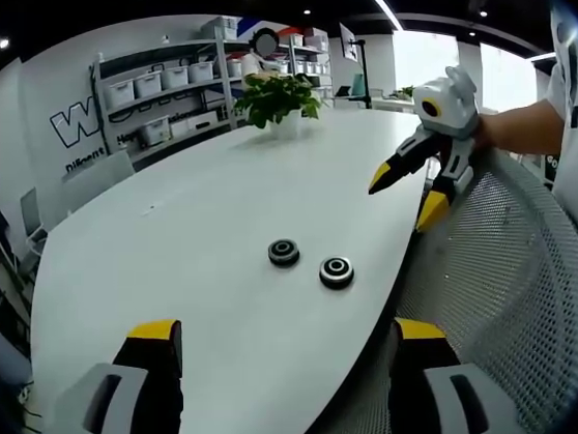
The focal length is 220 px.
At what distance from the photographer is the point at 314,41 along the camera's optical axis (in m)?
3.371

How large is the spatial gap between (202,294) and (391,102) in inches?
132.96

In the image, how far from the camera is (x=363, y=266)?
283 mm

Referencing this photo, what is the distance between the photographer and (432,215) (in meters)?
0.192

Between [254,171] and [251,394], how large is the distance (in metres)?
0.559

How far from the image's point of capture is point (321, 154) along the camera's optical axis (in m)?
0.682

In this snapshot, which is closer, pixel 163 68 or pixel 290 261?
pixel 290 261

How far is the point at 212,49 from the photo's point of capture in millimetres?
2158

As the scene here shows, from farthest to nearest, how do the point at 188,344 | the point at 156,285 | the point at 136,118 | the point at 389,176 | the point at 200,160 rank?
1. the point at 136,118
2. the point at 200,160
3. the point at 156,285
4. the point at 389,176
5. the point at 188,344

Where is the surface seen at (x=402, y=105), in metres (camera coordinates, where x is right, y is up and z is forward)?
(1.631, 1.651, 2.592)

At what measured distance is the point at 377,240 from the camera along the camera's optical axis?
1.047 feet

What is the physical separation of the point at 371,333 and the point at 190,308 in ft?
0.749

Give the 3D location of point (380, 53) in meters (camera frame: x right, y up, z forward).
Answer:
(2.073, 3.838, 3.721)

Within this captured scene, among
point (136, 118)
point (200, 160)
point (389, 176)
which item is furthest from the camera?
point (136, 118)

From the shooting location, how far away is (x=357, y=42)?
1555 mm

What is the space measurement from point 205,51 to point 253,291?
3179 millimetres

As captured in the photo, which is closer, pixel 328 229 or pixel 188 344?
pixel 188 344

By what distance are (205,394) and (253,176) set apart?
0.527m

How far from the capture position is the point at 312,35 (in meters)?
3.295

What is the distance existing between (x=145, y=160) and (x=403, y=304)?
108.41 inches

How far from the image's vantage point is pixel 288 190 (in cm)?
49.7

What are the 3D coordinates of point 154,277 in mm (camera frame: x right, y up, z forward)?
(-225, -98, 307)

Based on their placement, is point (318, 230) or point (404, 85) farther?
point (404, 85)
